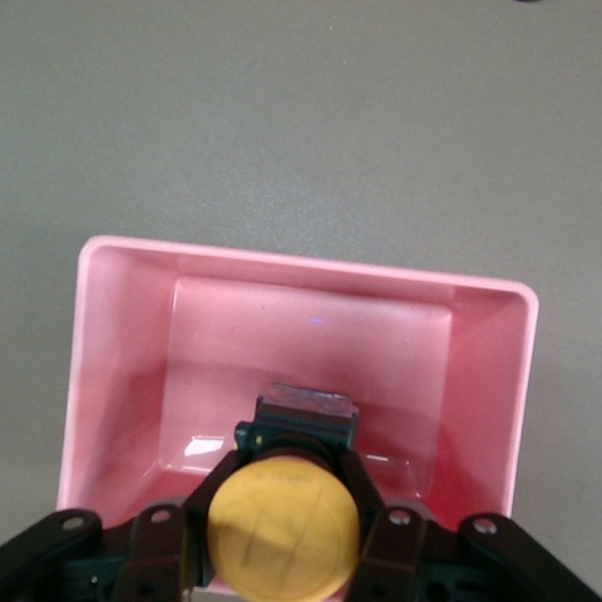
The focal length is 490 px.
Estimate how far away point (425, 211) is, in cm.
22.0
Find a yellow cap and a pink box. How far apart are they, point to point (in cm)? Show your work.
Yellow cap: at (284, 538), depth: about 11.9 cm
Pink box: at (187, 329), depth: about 21.8 cm
Gap across the image: about 7.0 cm
Depth gap = 21.8 - 11.9 = 9.9 cm
Straight-line distance = sqrt(gap across the image^2 + depth gap^2) = sqrt(7.0^2 + 9.9^2) = 12.1 cm
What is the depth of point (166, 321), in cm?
21.2
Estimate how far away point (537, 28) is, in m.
0.219
